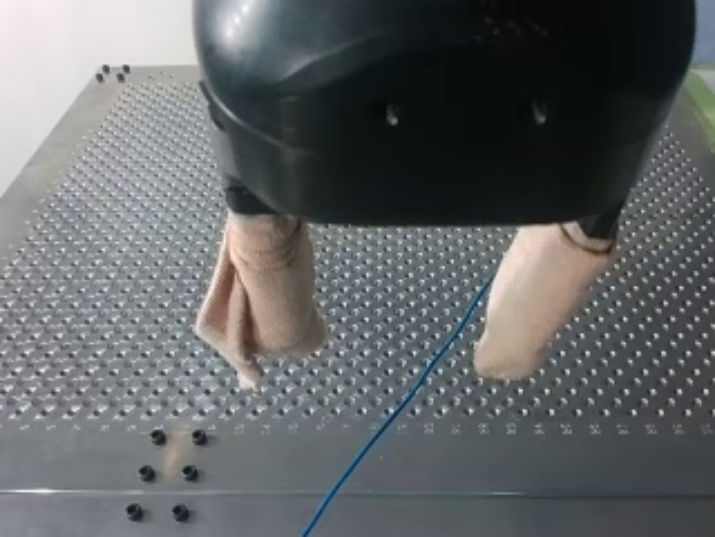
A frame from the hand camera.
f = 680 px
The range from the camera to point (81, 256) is 68.3 cm.
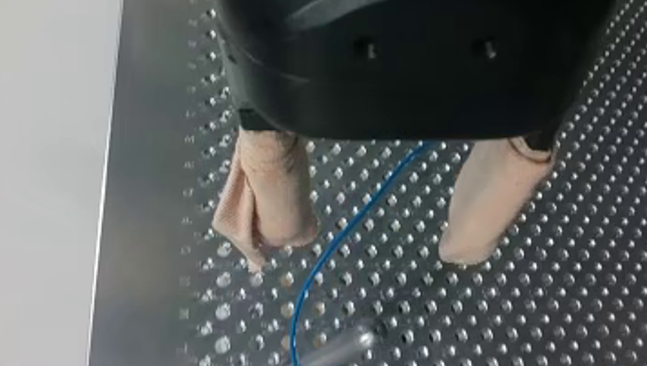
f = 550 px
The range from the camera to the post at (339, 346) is 22.3 cm.
